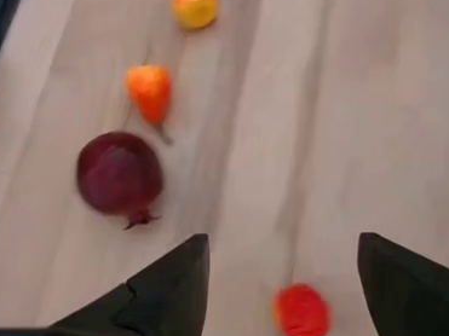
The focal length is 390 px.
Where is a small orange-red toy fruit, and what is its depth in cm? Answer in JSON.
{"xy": [300, 306], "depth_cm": 19.2}
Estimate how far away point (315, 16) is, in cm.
26.6
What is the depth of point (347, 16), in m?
0.263
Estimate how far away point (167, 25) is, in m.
0.275
